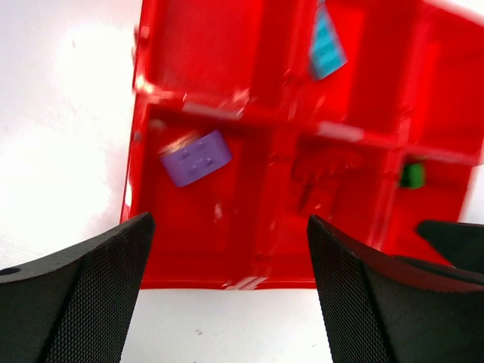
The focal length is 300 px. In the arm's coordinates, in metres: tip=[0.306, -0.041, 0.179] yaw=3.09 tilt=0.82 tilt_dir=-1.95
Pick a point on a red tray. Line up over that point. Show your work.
Red tray: pixel (175, 282)
Spot straight below the gripper: (188, 185)
Gap right in the image ~ -0.015 m
Gap up in the image ~ -0.090 m
Image right, in the arm's axes = (cos(yaw), sin(yaw)) = (cos(3.09), sin(3.09)) = (-0.999, 0.052)
Image up, in the arm's axes = (-sin(yaw), cos(yaw)) = (-0.052, -0.999)
Move = gap right * image right + gap up * image up = -0.015 * (-0.999, 0.052) + (-0.090) * (-0.052, -0.999) = (0.020, 0.089) m
New position = tip + move = (0.306, -0.041) + (0.020, 0.089) = (0.326, 0.048) m
Distance to move = sqrt(0.020**2 + 0.089**2) = 0.091 m
Lined up before the move (within 0.02 m)? 0.091 >= 0.02, so no
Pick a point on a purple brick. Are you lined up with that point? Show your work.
Purple brick: pixel (195, 158)
Spot straight below the gripper: (188, 185)
Gap right in the image ~ 0.005 m
Gap up in the image ~ 0.025 m
Image right, in the arm's axes = (cos(yaw), sin(yaw)) = (cos(3.09), sin(3.09)) = (-0.999, 0.052)
Image up, in the arm's axes = (-sin(yaw), cos(yaw)) = (-0.052, -0.999)
Move = gap right * image right + gap up * image up = 0.005 * (-0.999, 0.052) + 0.025 * (-0.052, -0.999) = (-0.006, -0.025) m
New position = tip + move = (0.306, -0.041) + (-0.006, -0.025) = (0.300, -0.066) m
Distance to move = sqrt((-0.006)**2 + (-0.025)**2) = 0.026 m
Lined up (within 0.02 m)? 0.026 >= 0.02, so no
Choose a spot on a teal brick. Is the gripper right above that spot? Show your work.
Teal brick: pixel (327, 47)
Spot straight below the gripper: (188, 185)
Gap right in the image ~ 0.139 m
Gap up in the image ~ 0.137 m
Image right, in the arm's axes = (cos(yaw), sin(yaw)) = (cos(3.09), sin(3.09)) = (-0.999, 0.052)
Image up, in the arm's axes = (-sin(yaw), cos(yaw)) = (-0.052, -0.999)
Move = gap right * image right + gap up * image up = 0.139 * (-0.999, 0.052) + 0.137 * (-0.052, -0.999) = (-0.146, -0.130) m
New position = tip + move = (0.306, -0.041) + (-0.146, -0.130) = (0.160, -0.171) m
Distance to move = sqrt((-0.146)**2 + (-0.130)**2) = 0.195 m
Lined up (within 0.02 m)? 0.195 >= 0.02, so no
